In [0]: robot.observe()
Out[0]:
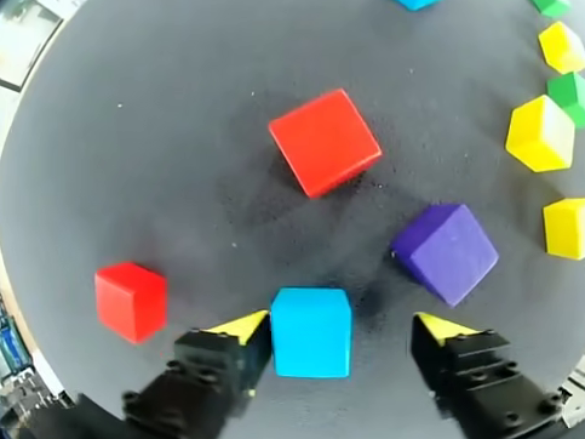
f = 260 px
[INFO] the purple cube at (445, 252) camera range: 8 centimetres
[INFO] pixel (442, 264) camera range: 8 centimetres
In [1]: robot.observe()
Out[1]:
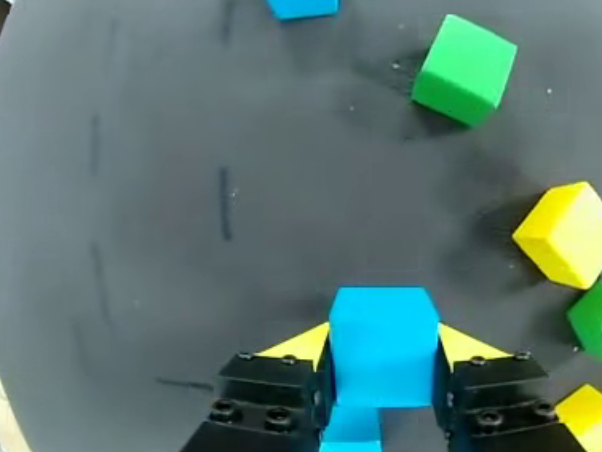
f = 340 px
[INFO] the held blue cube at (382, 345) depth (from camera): 9 centimetres
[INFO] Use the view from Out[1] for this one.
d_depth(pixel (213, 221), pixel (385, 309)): 5 centimetres
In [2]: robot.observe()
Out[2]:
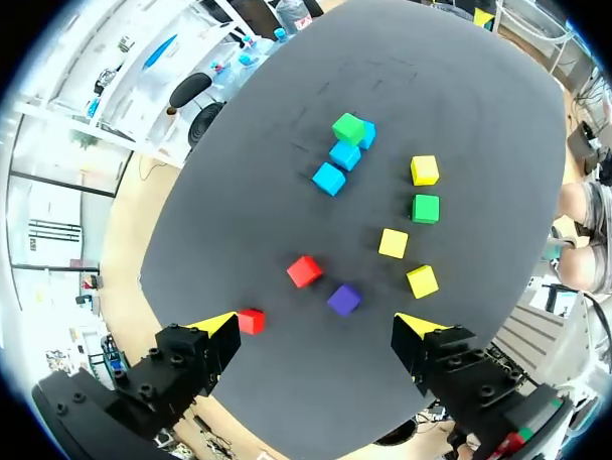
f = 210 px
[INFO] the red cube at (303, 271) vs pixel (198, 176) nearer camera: The red cube at (303, 271)
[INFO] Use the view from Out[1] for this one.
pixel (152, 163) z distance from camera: 15 centimetres
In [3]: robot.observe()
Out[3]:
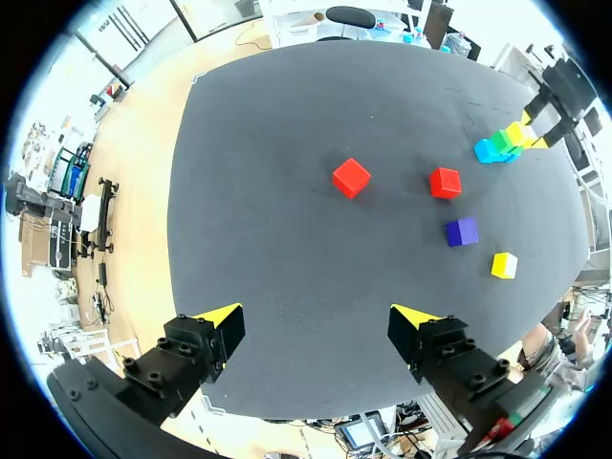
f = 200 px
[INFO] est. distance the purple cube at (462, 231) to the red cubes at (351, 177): 14 centimetres
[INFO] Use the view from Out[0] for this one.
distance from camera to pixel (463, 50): 10 centimetres
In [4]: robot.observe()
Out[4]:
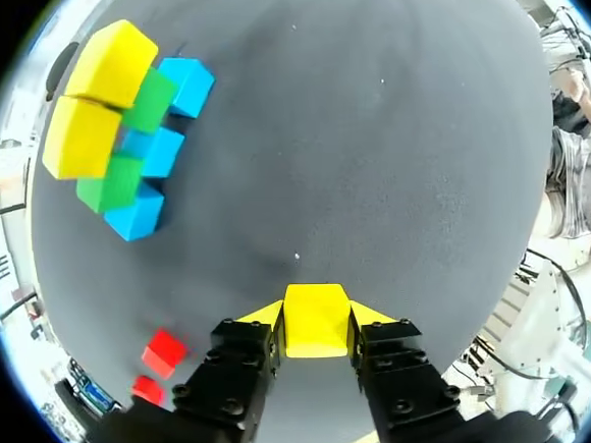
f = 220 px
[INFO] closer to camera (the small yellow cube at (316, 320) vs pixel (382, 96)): The small yellow cube at (316, 320)
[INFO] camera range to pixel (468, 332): 14 centimetres
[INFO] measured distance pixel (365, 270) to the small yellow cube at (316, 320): 6 centimetres
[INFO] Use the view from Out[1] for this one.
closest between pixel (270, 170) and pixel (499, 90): Pixel (499, 90)
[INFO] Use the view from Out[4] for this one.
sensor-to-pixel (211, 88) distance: 12 centimetres
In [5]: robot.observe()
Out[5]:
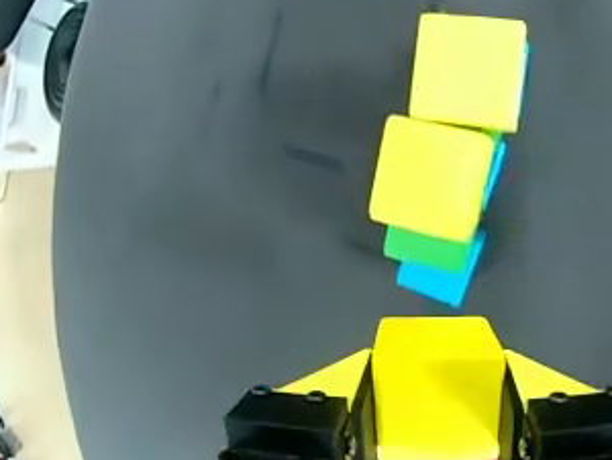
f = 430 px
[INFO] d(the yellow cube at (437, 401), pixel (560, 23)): 17 centimetres
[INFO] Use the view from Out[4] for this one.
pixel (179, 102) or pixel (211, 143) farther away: Pixel (211, 143)
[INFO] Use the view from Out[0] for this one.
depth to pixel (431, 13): 10 centimetres
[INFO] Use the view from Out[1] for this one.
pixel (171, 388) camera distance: 15 centimetres
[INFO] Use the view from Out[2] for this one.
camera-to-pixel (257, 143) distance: 36 centimetres
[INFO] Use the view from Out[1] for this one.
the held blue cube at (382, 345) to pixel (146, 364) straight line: 13 centimetres
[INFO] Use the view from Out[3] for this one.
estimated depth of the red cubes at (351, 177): 21 centimetres
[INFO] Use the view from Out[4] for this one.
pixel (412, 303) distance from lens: 14 centimetres
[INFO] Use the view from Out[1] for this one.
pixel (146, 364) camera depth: 16 centimetres
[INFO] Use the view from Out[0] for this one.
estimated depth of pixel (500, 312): 10 centimetres
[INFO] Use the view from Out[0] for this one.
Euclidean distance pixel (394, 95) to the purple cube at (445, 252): 8 centimetres
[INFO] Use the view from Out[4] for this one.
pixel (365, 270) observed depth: 13 centimetres
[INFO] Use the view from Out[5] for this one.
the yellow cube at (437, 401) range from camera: 9 centimetres
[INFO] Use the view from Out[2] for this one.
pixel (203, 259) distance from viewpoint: 37 centimetres
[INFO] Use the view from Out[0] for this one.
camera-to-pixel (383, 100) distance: 11 centimetres
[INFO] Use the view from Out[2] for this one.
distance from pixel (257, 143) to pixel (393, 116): 24 centimetres
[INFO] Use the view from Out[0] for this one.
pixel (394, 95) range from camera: 11 centimetres
